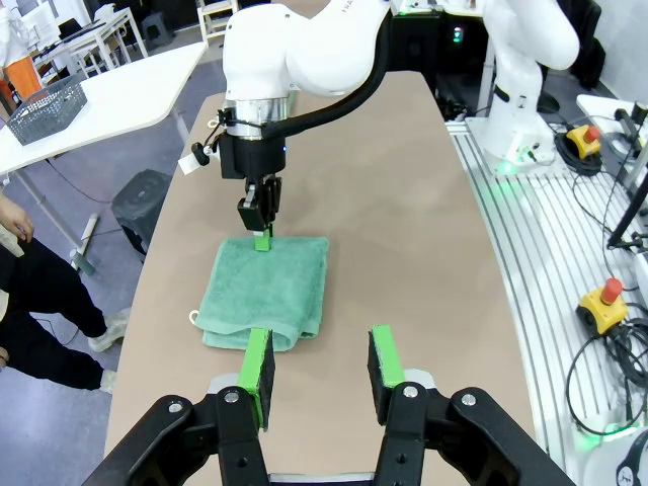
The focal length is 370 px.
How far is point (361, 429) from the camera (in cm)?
41.2
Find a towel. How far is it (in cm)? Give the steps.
Location: (265, 289)
Endpoints: (206, 289), (323, 295)
Size in pixels = sqrt((323 - 206)^2 + (295 - 289)^2) = 117 px
True size: about 17.7 cm
Depth = focal length * true size / size in pixels = 370 * 17.7 / 117 = 56.0 cm
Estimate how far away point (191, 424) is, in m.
0.095
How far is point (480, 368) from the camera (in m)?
0.434
